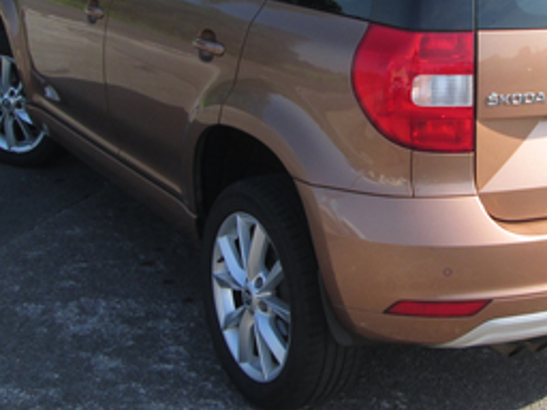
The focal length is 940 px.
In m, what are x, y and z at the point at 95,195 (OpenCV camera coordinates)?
(-0.92, -0.06, 5.13)

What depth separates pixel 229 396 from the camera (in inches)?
130

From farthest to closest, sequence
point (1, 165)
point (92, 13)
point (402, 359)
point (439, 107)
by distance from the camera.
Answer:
point (1, 165)
point (92, 13)
point (402, 359)
point (439, 107)

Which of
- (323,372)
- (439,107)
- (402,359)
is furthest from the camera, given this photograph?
(402,359)

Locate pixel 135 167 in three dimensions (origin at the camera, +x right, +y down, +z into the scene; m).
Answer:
(-0.56, -0.16, 3.99)

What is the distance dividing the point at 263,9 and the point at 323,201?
0.71m

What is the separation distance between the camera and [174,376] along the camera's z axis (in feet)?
11.2

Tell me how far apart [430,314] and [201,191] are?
1183 mm

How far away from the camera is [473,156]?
8.25ft

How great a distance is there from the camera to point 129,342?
3647 mm

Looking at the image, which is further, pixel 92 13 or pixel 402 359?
pixel 92 13

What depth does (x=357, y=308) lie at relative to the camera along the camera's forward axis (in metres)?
2.71

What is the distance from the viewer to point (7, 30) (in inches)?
201

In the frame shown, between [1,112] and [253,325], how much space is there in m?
2.92

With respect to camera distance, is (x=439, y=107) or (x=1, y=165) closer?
(x=439, y=107)

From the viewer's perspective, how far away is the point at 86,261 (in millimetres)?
4342

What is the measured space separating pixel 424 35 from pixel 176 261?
2.17m

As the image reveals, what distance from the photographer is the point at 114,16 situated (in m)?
3.95

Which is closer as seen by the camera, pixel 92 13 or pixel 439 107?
pixel 439 107

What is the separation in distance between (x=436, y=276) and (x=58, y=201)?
115 inches

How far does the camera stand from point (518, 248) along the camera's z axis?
254 centimetres

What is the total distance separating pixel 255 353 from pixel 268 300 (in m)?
0.23

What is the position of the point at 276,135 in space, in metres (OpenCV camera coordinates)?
(0.01, -0.21, 2.84)
